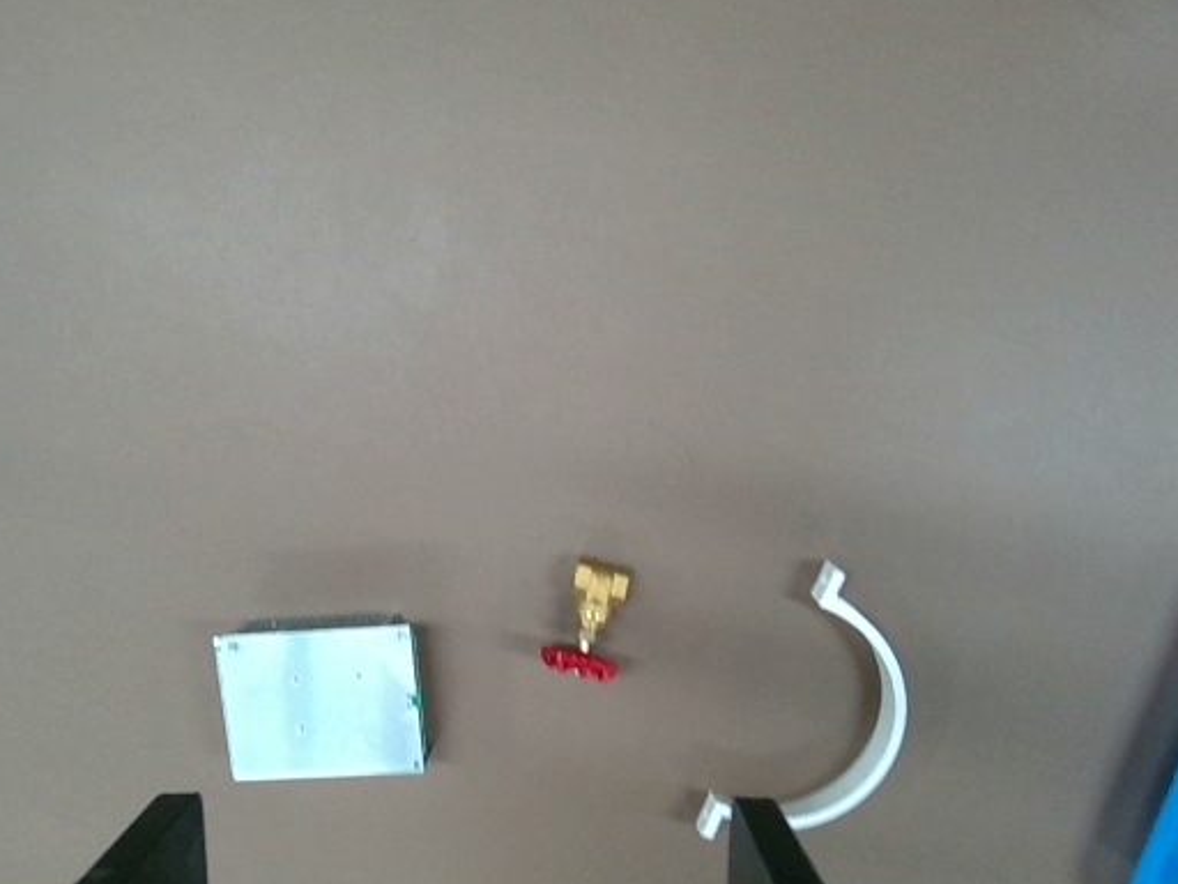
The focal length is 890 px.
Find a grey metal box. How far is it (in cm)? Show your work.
Location: (323, 698)
Opposite edges: (222, 703), (429, 693)
Size in the image = sqrt((429 - 222)^2 + (703 - 693)^2) = 207 px
Actual size ≈ 13.6 cm
Depth = focal length * actual size / size in the image = 890 * 13.6 / 207 = 58.5 cm
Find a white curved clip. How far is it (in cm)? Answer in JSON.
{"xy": [893, 719], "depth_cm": 56.8}
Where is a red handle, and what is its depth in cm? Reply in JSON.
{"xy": [578, 664], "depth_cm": 56.2}
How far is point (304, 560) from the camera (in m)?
0.60
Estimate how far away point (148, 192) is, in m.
0.57
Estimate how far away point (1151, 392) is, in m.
0.55
